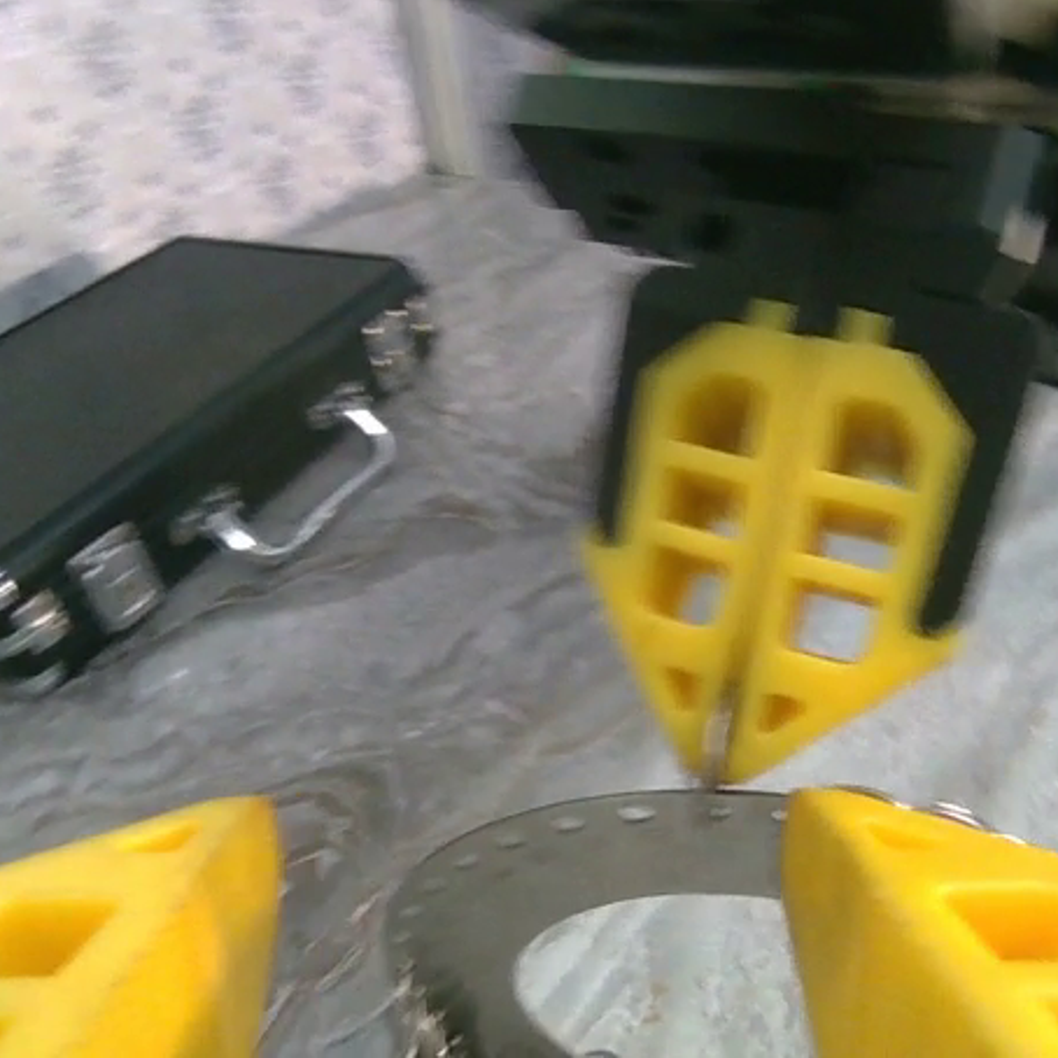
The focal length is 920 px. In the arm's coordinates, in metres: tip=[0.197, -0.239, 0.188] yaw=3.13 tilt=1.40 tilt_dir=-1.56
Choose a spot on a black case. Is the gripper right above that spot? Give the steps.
Black case: at (17, 504)
Where the gripper would land: below the image
Gap right in the image ≈ -0.221 m
Gap up in the image ≈ 0.238 m
Image right, in the arm's axes = (cos(yaw), sin(yaw)) = (cos(3.13), sin(3.13)) = (-1.000, 0.012)
Image up, in the arm's axes = (-sin(yaw), cos(yaw)) = (-0.012, -1.000)
Move = gap right × image right + gap up × image up = -0.221 × (-1.000, 0.012) + 0.238 × (-0.012, -1.000) = (0.218, -0.241) m
Goal = tip + move = (0.197, -0.239) + (0.218, -0.241) = (0.415, -0.480) m
Length of the move = √(0.218² + (-0.241)²) = 0.325 m
Lined up (within 0.02 m)? 0.325 ≥ 0.02, so no
